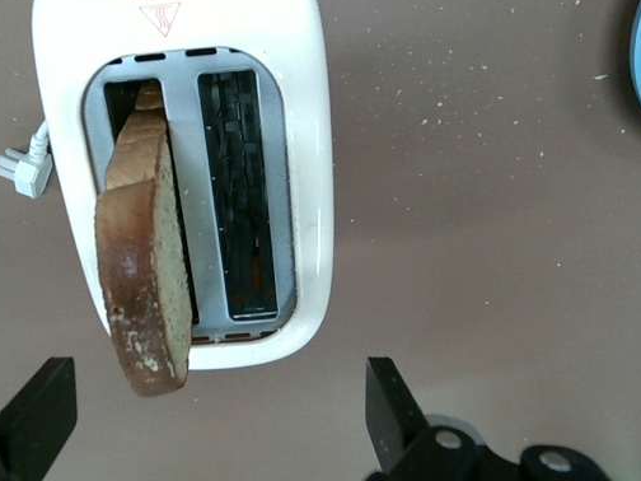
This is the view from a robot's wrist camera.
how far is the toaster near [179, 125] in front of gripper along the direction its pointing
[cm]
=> 6.5 centimeters
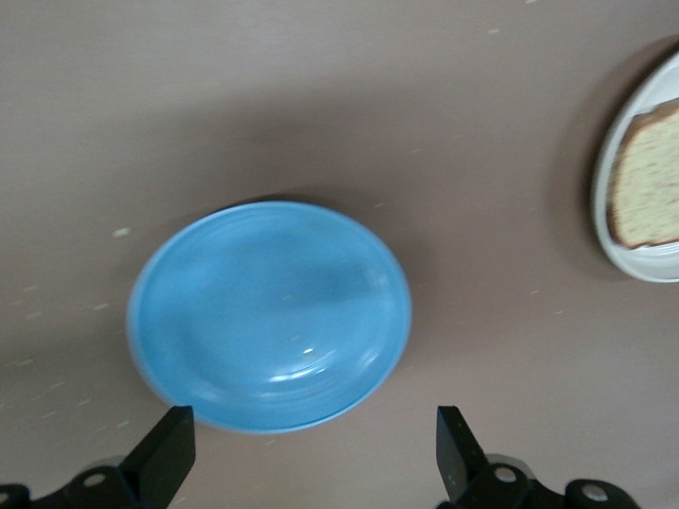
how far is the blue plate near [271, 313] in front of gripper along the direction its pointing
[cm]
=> 15.6 centimeters
